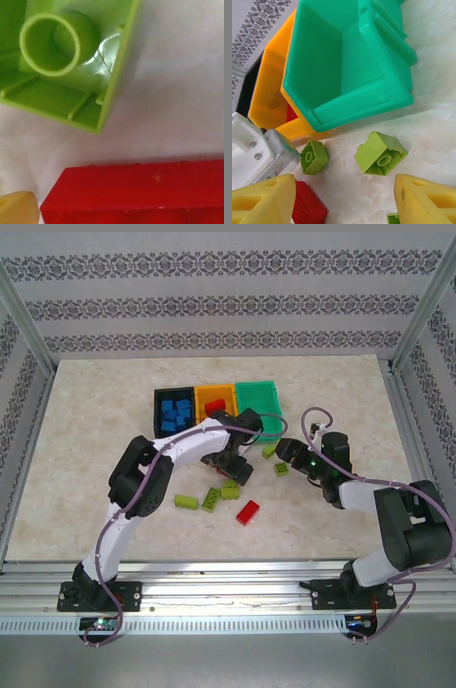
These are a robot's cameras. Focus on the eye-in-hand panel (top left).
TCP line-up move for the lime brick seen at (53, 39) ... left by 2.5cm, up by 6.0cm
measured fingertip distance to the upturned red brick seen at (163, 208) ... 3.1cm
